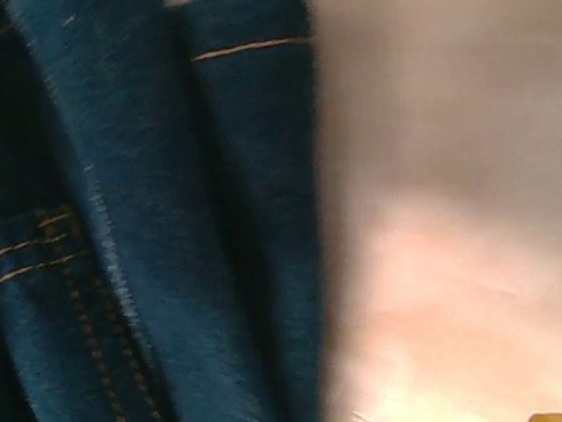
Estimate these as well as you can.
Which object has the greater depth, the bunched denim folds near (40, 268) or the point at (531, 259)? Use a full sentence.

Of the two, the bunched denim folds near (40, 268) and the point at (531, 259), the farther is the bunched denim folds near (40, 268).

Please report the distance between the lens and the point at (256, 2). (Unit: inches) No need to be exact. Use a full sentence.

From the viewpoint of this photo, the point at (256, 2) is 5 in away.

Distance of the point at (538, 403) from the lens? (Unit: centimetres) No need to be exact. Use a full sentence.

Measured from the camera, the point at (538, 403) is 12 cm away.

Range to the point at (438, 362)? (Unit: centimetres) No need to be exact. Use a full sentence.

From the viewpoint of this photo, the point at (438, 362) is 13 cm away.

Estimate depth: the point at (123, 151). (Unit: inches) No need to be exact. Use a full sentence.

From the viewpoint of this photo, the point at (123, 151) is 5 in away.

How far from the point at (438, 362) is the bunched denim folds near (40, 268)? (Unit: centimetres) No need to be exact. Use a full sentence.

Measured point to point, the bunched denim folds near (40, 268) and the point at (438, 362) are 9 cm apart.

